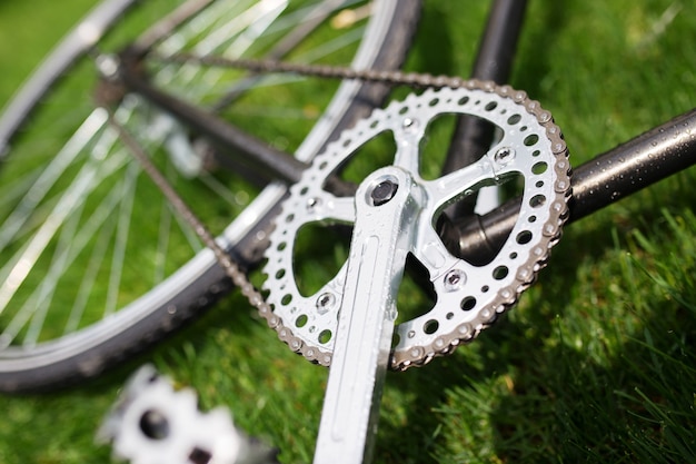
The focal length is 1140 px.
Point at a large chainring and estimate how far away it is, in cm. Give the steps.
Pixel: (444, 268)
Edge pixels: (277, 328), (559, 130)
Span in pixels = √((559 - 277)² + (328 - 130)²) = 345 px
Physical span ≈ 19.7 cm
Depth = focal length × physical span / span in pixels = 1140 × 19.7 / 345 = 65.1 cm
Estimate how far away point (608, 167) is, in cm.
64.2
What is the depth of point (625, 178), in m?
0.640
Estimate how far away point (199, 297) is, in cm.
80.9
